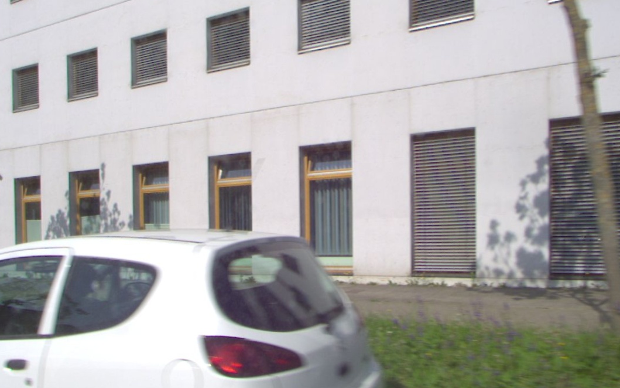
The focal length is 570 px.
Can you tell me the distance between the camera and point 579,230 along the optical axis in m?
11.5

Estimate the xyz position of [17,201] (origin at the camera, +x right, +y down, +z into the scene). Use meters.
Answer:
(-9.82, 0.24, 18.71)

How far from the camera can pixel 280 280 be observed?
10.0 ft

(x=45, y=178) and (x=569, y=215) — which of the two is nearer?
(x=569, y=215)

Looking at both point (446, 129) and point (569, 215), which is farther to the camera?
point (446, 129)

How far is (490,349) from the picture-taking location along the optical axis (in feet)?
17.7

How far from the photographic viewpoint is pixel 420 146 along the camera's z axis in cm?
1275

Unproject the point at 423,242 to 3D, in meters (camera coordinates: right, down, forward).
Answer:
(2.42, 1.01, 12.53)

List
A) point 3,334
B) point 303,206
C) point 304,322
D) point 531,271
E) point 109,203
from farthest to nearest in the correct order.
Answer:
1. point 109,203
2. point 303,206
3. point 531,271
4. point 3,334
5. point 304,322

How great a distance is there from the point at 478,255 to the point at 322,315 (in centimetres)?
949

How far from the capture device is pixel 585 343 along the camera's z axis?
5520 millimetres

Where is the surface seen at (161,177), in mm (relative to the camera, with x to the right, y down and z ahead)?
(-4384, -463, 16722)

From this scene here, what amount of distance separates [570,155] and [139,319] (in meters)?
10.6

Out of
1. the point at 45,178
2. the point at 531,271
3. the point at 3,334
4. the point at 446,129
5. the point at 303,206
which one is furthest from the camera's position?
the point at 45,178

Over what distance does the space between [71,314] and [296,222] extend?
36.1 ft

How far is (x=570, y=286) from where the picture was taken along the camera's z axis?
1099cm

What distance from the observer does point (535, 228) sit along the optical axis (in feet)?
37.3

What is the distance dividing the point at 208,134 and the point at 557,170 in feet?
27.4

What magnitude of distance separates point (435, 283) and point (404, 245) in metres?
1.01

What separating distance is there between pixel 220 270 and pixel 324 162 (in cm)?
1180

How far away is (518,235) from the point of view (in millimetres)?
11480

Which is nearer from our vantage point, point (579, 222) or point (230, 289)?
point (230, 289)

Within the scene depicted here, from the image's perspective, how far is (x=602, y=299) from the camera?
32.0 ft
